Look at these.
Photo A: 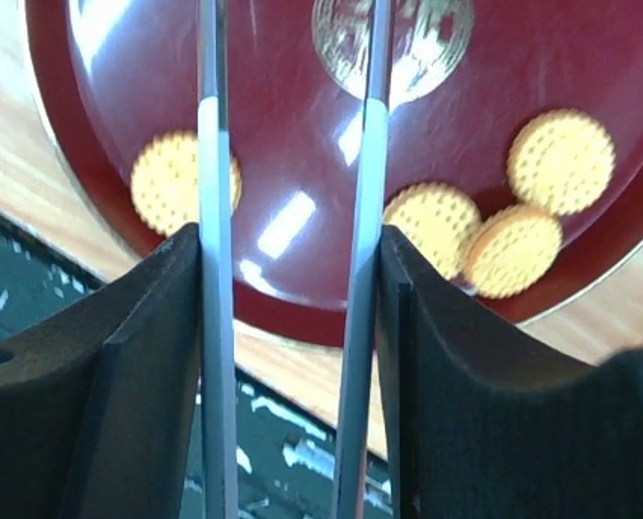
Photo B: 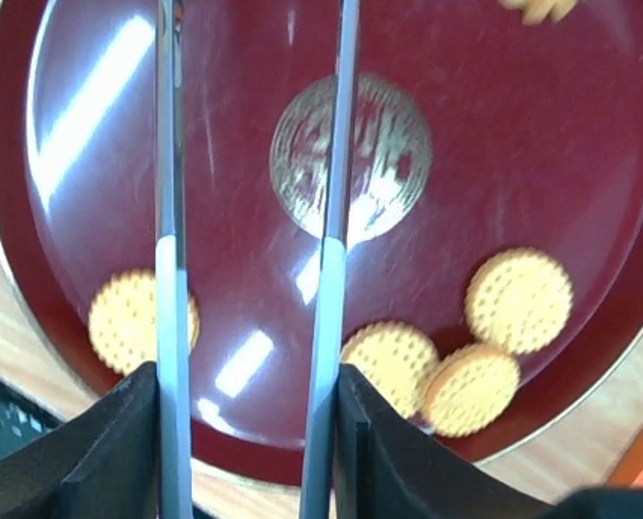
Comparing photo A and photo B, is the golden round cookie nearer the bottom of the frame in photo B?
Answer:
yes
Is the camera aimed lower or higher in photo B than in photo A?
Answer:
higher
